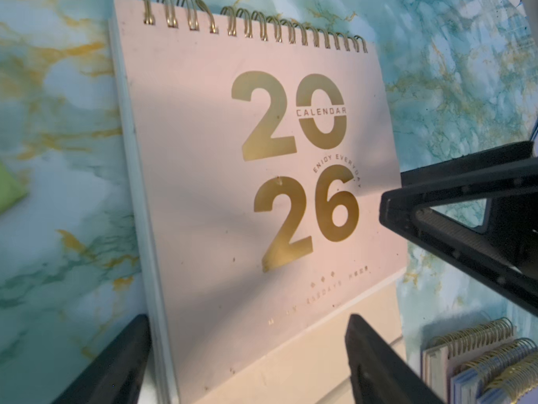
Query: Sweeping a sheet leftward across the whole view, which ends up covered first: the spiral binding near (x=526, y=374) or the calendar itself?
(a) the calendar itself
(b) the spiral binding
Result: b
Query: If a tool sits on the left side of the spiral binding in the camera's view and pushes it sideways, will the spiral binding move away from the gripper?
(a) yes
(b) no
Result: a
Query: Considering only the calendar itself and the spiral binding, is the calendar itself in the foreground or the background?
(a) the background
(b) the foreground
Result: b
Query: If a scanner read this picture from top to bottom, which of the spiral binding or the calendar itself would get scanned first?
(a) the spiral binding
(b) the calendar itself
Result: b
